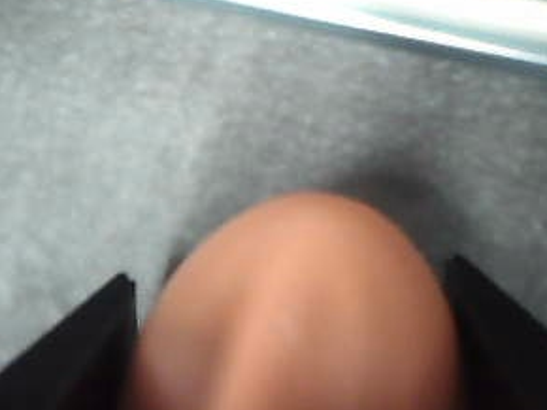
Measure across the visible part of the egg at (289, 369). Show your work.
True size ≈ 3.8 cm
Edge pixels: (129, 369), (459, 369)
Size in pixels = 459 - 129 = 330 px
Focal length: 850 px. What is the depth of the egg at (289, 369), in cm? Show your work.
Distance from the camera = focal length * true size / size in pixels = 850 * 3.8 / 330 = 9.8 cm
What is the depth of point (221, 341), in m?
0.097
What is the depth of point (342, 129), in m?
0.138
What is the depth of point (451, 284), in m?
0.114
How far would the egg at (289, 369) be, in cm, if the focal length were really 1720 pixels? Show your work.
Distance from the camera = focal length * true size / size in pixels = 1720 * 3.8 / 330 = 19.8 cm
